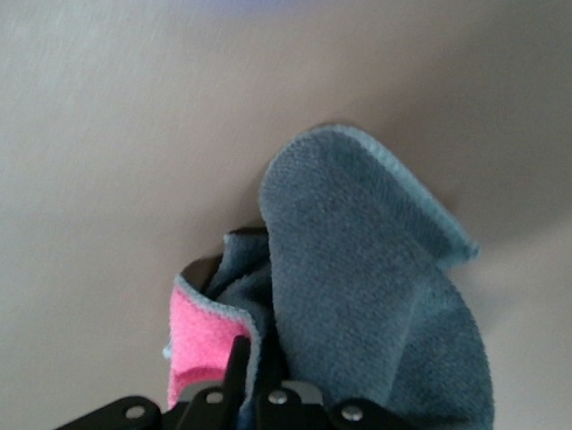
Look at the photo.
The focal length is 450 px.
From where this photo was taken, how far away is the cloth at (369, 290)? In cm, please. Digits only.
14.4
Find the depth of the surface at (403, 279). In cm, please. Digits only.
15.0
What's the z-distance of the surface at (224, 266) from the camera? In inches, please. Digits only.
7.0
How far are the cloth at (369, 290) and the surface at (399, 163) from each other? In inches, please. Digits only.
1.8
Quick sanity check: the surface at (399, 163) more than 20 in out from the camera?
no
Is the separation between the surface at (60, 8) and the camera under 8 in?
yes
